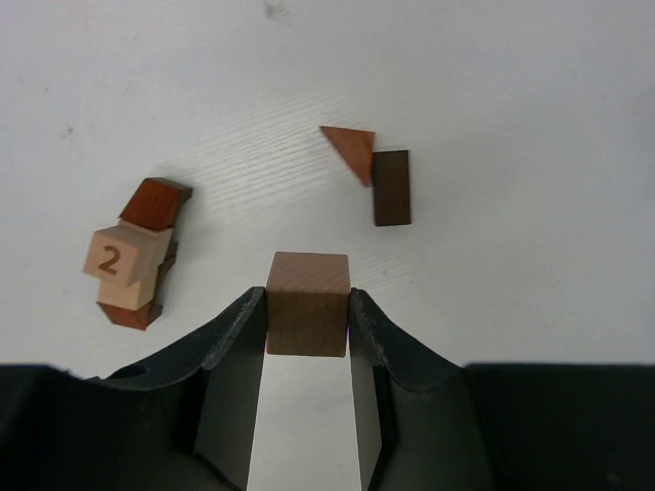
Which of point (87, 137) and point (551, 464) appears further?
point (87, 137)

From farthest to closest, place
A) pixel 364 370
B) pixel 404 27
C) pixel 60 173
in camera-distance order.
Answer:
pixel 60 173
pixel 404 27
pixel 364 370

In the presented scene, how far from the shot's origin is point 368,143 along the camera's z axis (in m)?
0.298

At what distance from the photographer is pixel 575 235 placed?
34.0cm

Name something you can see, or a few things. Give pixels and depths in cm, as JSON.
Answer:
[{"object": "dark brown wooden block", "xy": [391, 186], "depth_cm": 31.9}, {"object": "tower", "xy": [134, 268], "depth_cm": 25.8}, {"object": "red-brown wooden wedge", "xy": [350, 152], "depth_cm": 30.0}, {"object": "tan-brown wooden cube", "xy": [308, 318], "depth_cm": 14.2}]

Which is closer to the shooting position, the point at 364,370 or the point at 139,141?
the point at 364,370

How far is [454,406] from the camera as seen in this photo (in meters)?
0.042

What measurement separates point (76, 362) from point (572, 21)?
0.510 metres

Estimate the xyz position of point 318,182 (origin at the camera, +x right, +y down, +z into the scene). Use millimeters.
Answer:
(-4, -58, 333)

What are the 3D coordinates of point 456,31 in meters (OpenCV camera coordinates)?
(0.104, -0.173, 0.310)

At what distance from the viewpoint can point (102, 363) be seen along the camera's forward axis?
1.196ft

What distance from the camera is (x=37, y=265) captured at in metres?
0.347

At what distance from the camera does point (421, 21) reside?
309 millimetres

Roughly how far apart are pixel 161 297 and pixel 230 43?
220mm

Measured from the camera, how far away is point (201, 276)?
13.71 inches

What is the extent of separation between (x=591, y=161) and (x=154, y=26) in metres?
0.369

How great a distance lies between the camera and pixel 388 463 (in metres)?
0.070

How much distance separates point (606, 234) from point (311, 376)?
0.937ft
